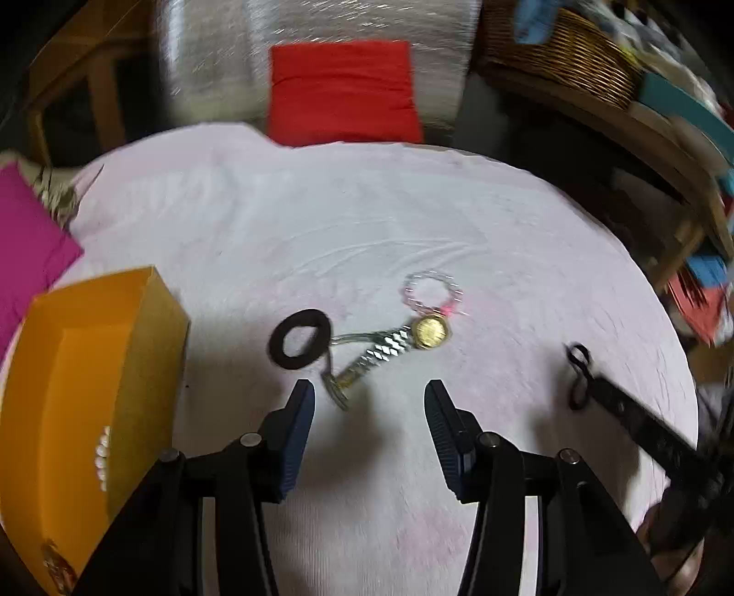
I want to know how far the watch is from the camera. Write "unknown" for anything that's not in the picture.

20.1 cm

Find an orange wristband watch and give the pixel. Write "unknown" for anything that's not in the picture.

unknown

Find a red cushion and give the pixel. Write "unknown" for anything that's not in the picture.

(342, 92)

What is the depth value of the surface at (380, 510)?

13.3 cm

What depth does the camera see the surface at (195, 425) at?

15.4 cm

closer one? the pale pink cloth located at (367, 220) / the surface at (350, 271)
Write "unknown" for anything that's not in the picture.

The surface at (350, 271)

